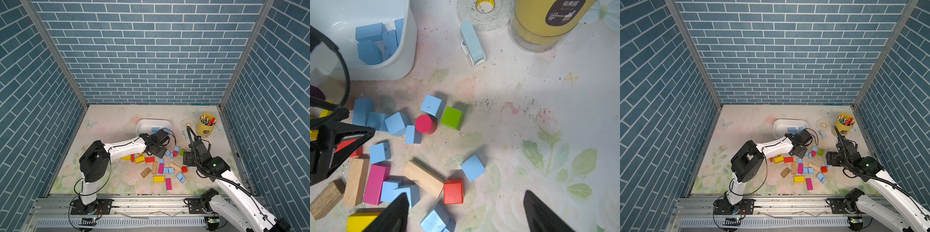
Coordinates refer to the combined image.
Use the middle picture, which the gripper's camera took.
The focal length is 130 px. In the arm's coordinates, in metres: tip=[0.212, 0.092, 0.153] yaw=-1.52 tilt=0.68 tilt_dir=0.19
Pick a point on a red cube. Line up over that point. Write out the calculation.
Red cube: pixel (453, 191)
Going straight down, the gripper lands at: (471, 172)
Gap right in the picture ≈ -0.028 m
Gap up in the picture ≈ -0.027 m
Picture right, in the arm's axes = (cos(yaw), sin(yaw)) = (cos(-1.52), sin(-1.52)) = (0.051, -0.999)
Picture up, in the arm's axes = (-sin(yaw), cos(yaw)) = (0.999, 0.051)
Move = gap right * picture right + gap up * picture up = -0.028 * (0.051, -0.999) + (-0.027) * (0.999, 0.051) = (-0.028, 0.027) m
Target = tip + move = (0.212, 0.092) + (-0.028, 0.027) = (0.184, 0.119) m
Distance to move = sqrt((-0.028)^2 + 0.027^2) = 0.039 m
Lined up before the move (within 0.02 m)? 0.039 >= 0.02, so no
